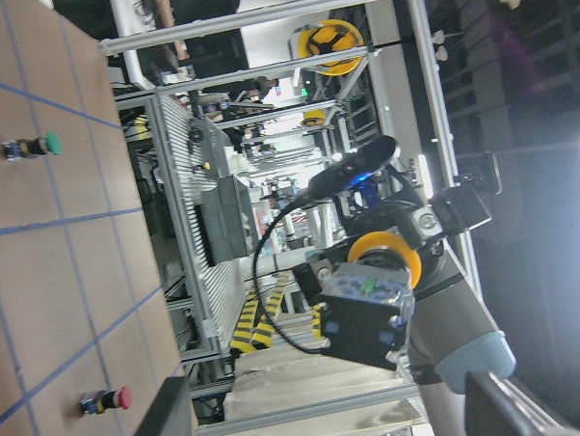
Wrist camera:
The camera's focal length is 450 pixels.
distance from camera to the spot at (2, 46)? Say it as you would aloud.
Seventy-eight centimetres
whether the spot at (461, 199) is farther from the viewer than the spot at (470, 387)
Yes or no?
Yes
I need to know which of the spot at (177, 371) and the spot at (328, 194) is farther from the camera.
The spot at (177, 371)
The spot at (453, 277) and the spot at (527, 426): which of them is farther from the lens?
The spot at (453, 277)
The spot at (453, 277) is how far from the spot at (177, 371)? Say it as you would aloud.
One hundred eleven centimetres
Find the real distance, not the image one, between the spot at (527, 426) and the spot at (2, 46). Say it as you would aloud.
Ninety-four centimetres
